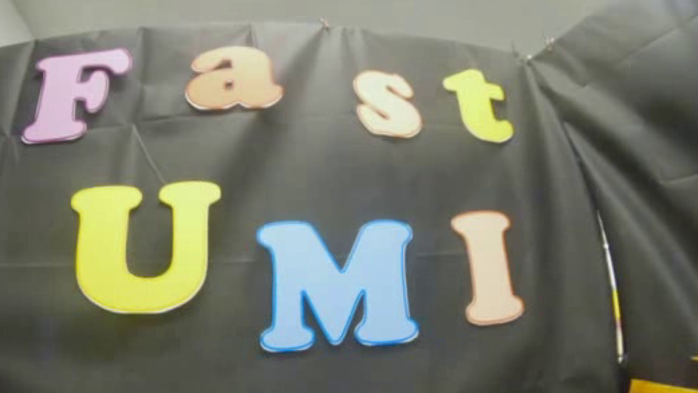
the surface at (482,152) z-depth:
133 cm
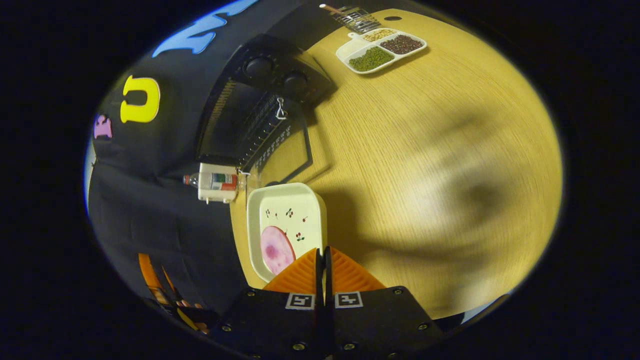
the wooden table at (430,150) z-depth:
14 cm
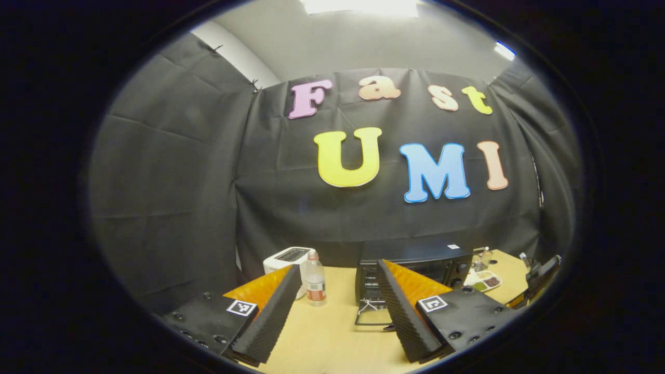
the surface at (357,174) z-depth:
81 cm
